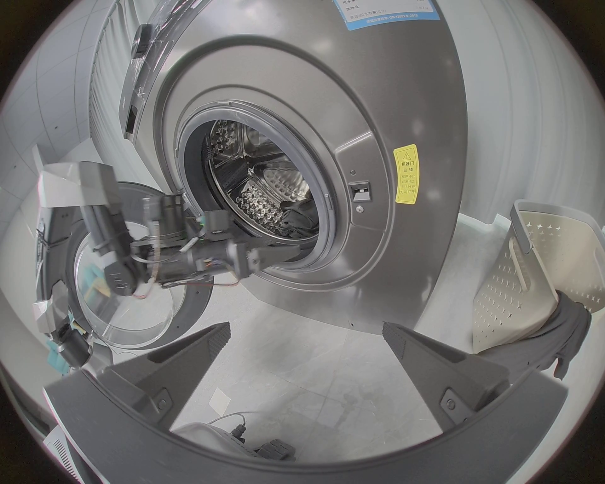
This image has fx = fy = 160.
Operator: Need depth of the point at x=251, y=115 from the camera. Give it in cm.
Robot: 14.0 centimeters
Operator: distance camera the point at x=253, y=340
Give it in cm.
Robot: 56.5 centimeters
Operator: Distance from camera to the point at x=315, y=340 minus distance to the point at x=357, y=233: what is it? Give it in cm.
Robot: 29.4 centimeters
